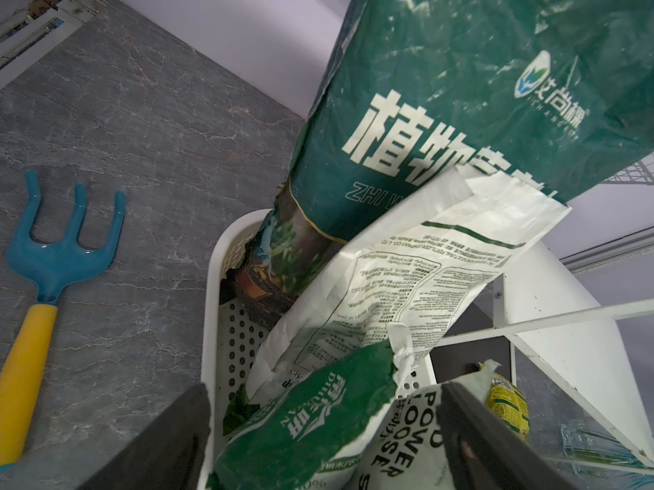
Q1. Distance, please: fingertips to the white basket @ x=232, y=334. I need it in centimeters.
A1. 23

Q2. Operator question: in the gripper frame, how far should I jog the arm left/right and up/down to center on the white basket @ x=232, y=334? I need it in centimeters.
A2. left: 10, down: 13

